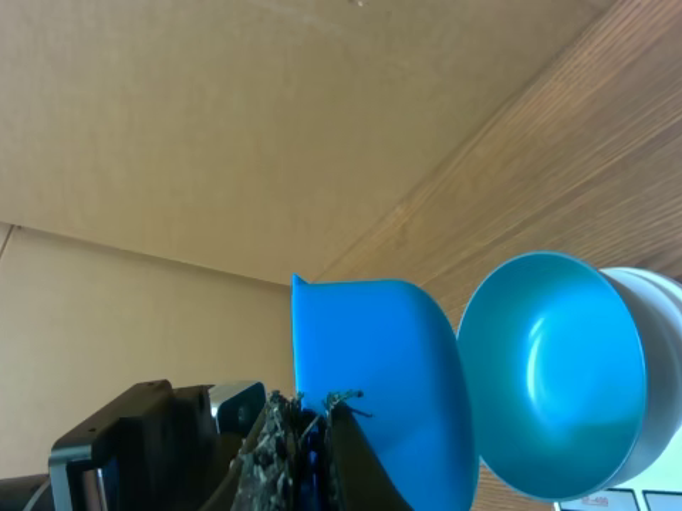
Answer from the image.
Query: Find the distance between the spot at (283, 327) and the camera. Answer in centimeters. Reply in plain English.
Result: Measured from the camera, the spot at (283, 327) is 108.1 cm away.
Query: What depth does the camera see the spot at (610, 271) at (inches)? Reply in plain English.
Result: Along the camera's viewing axis, the spot at (610, 271) is 14.4 in out.
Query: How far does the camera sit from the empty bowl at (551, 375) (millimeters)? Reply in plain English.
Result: The empty bowl at (551, 375) has a depth from the camera of 388 mm.
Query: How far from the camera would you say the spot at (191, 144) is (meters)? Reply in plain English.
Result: From where the picture was taken, the spot at (191, 144) is about 0.630 m away.
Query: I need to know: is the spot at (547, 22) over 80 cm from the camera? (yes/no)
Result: No.
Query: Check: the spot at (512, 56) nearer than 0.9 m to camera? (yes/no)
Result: Yes.
